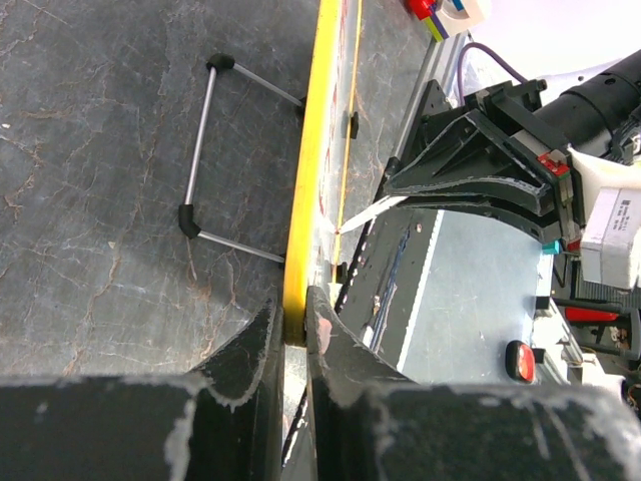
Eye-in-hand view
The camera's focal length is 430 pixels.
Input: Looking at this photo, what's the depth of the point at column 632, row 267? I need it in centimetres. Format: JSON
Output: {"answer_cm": 22.7}
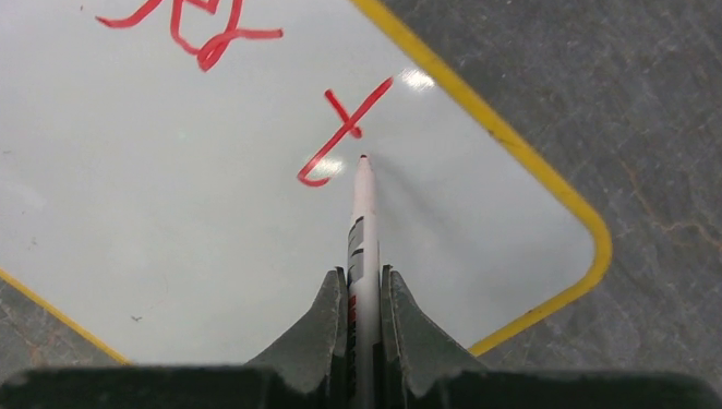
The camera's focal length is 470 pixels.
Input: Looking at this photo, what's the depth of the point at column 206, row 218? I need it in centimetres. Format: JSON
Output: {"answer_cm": 23.0}
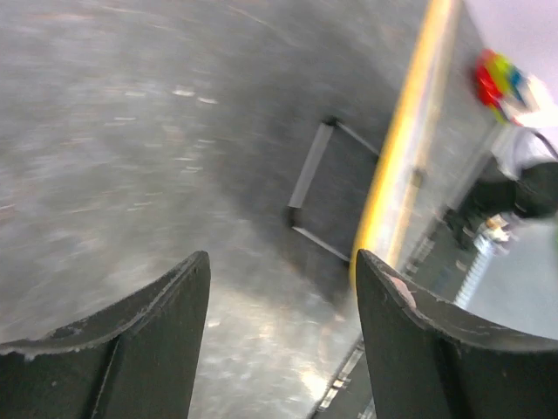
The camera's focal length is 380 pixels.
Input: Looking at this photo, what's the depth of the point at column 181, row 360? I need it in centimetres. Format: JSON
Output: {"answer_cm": 10.6}
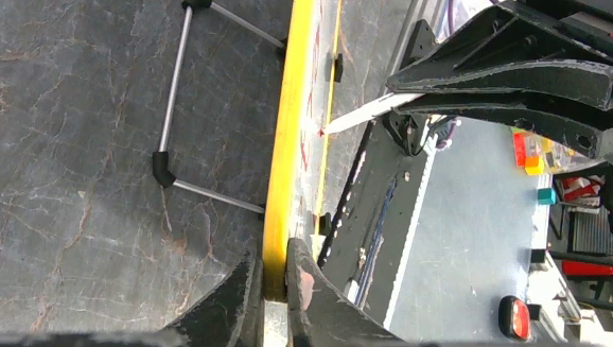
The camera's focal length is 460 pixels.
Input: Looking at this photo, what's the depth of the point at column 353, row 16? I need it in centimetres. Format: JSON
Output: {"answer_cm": 53.0}
